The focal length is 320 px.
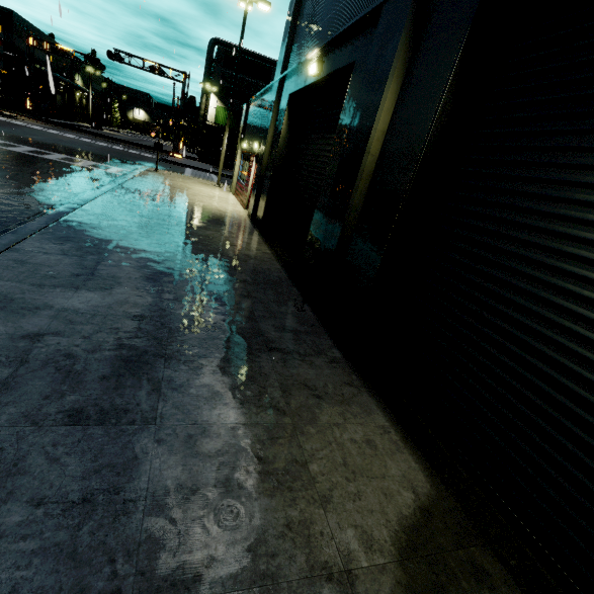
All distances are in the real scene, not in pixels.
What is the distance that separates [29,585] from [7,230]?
22.3 ft

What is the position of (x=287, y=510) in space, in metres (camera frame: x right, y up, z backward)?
(-0.07, -1.55, -2.34)

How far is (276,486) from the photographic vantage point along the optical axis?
8.20ft

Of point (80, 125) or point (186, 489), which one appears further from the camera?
point (80, 125)

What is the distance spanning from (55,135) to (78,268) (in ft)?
106

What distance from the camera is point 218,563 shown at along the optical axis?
6.34 ft

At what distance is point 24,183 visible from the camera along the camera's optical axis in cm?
1005

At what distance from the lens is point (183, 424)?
2805 mm

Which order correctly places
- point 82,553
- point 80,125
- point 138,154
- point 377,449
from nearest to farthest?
point 82,553, point 377,449, point 138,154, point 80,125

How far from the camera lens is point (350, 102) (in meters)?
6.14

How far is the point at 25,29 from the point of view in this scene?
4156 cm

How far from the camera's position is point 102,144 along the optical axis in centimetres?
3237

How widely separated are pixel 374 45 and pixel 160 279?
509cm

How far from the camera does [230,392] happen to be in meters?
3.34

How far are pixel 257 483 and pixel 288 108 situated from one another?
11.1 metres

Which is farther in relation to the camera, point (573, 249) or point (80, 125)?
point (80, 125)

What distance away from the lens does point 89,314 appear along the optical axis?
13.0 feet

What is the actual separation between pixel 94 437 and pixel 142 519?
790 millimetres

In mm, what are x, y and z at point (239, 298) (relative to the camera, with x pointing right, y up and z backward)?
(-1004, -23, -5591)

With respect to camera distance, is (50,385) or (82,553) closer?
(82,553)

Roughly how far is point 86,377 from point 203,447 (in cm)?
135

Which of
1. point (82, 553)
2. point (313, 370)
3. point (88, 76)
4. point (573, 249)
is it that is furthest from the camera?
point (88, 76)

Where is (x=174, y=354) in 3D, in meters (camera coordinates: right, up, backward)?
(-1.40, -0.66, -3.67)
